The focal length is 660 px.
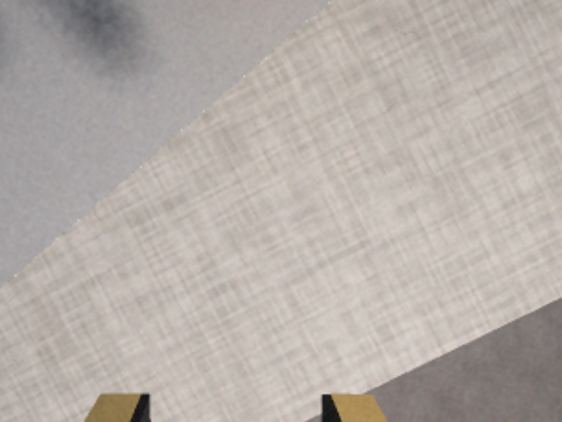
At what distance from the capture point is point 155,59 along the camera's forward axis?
305mm

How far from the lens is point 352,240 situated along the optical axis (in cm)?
31.9

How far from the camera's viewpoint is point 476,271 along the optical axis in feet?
1.062

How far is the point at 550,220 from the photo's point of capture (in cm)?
32.4

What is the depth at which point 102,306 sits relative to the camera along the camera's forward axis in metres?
0.315

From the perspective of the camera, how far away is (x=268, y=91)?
0.310 m

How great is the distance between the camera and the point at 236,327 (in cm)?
32.0

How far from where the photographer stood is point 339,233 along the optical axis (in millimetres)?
318

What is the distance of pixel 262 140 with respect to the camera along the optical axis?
0.312 meters
